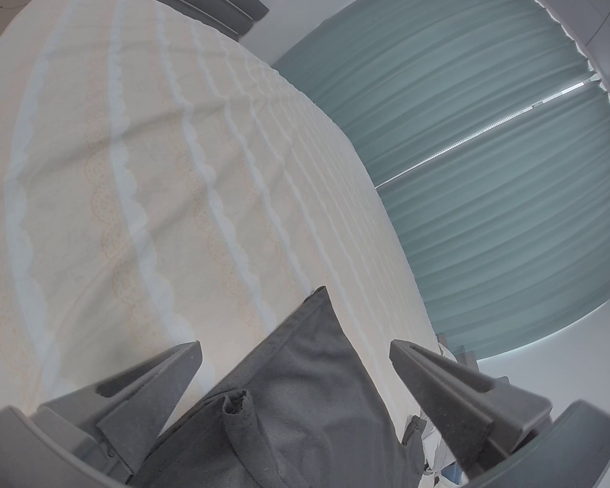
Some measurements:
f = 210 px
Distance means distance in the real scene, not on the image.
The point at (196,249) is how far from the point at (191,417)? About 11.7cm
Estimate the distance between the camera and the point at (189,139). About 17.6cm
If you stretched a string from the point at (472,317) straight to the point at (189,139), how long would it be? About 200.9cm
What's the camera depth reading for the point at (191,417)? About 8.7cm
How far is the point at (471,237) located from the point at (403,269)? About 85.8cm
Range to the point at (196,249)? About 14.8cm
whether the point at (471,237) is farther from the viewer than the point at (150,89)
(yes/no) Yes
